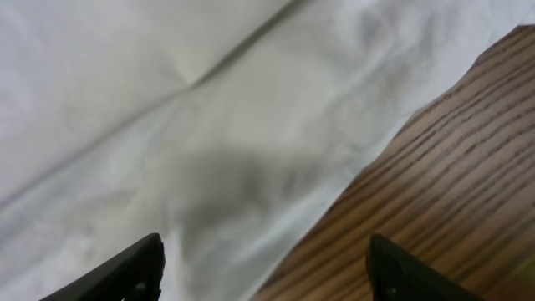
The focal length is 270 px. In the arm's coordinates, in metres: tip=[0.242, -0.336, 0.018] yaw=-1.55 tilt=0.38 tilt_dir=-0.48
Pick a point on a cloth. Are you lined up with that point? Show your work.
Cloth: at (201, 113)
Where the gripper would land: (254, 218)
Gap right in the picture ≈ -0.022 m
Gap up in the picture ≈ 0.047 m
Picture right, in the arm's axes = (cos(yaw), sin(yaw)) = (cos(-1.55), sin(-1.55)) = (0.021, -1.000)
Picture up, in the arm's axes = (-sin(yaw), cos(yaw)) = (1.000, 0.021)
Move = gap right × picture right + gap up × picture up = -0.022 × (0.021, -1.000) + 0.047 × (1.000, 0.021) = (0.047, 0.023) m
Goal = tip + move = (0.242, -0.336) + (0.047, 0.023) = (0.289, -0.313) m
Length of the move = √(0.047² + 0.023²) = 0.052 m
Lined up (within 0.02 m)? 0.052 ≥ 0.02, so no
